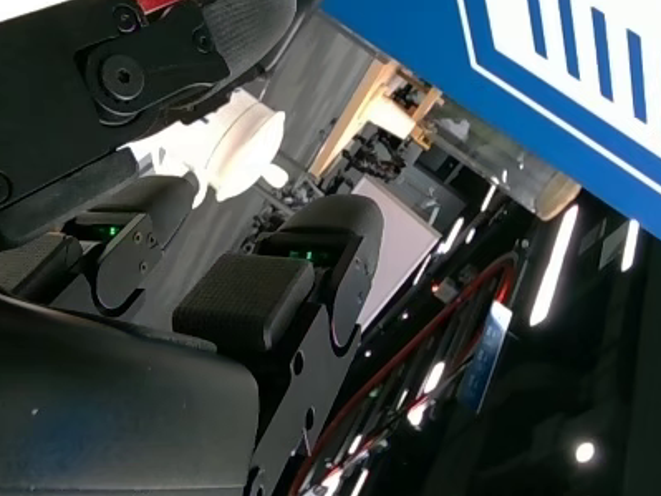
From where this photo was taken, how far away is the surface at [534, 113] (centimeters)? 116.9 cm.
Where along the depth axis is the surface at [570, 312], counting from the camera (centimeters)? 443.5 cm.
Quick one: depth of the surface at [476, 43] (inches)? 45.0 in.
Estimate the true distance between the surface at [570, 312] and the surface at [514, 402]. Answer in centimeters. 72.6 cm.
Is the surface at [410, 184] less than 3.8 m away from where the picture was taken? No.
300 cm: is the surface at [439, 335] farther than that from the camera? Yes.
